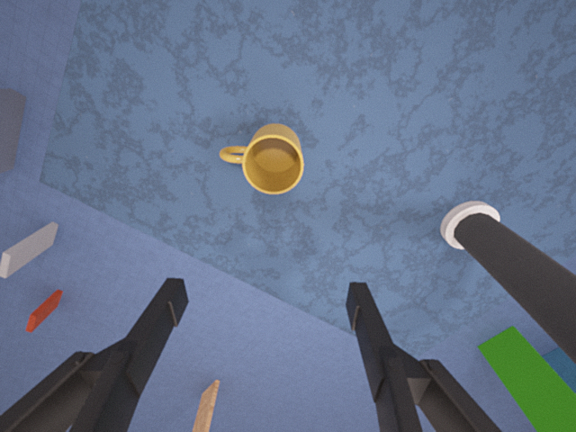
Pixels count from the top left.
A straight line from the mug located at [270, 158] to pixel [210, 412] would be ninety-nine inches long.
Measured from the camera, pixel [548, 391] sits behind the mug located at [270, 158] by forty-nine inches.
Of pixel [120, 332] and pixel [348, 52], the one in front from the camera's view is pixel [348, 52].
